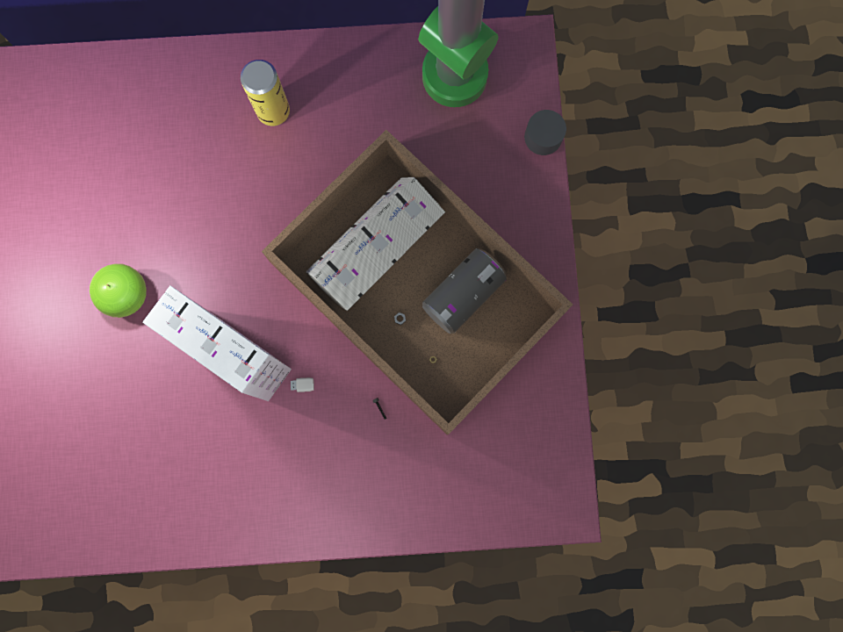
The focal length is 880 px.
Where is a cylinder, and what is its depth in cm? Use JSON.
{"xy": [544, 132], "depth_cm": 135.6}
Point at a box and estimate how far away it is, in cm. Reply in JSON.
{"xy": [375, 241], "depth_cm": 128.2}
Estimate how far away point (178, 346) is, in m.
1.14
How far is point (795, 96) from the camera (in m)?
2.11
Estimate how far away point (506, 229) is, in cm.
137.2
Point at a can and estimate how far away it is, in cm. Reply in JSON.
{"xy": [464, 290], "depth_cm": 128.7}
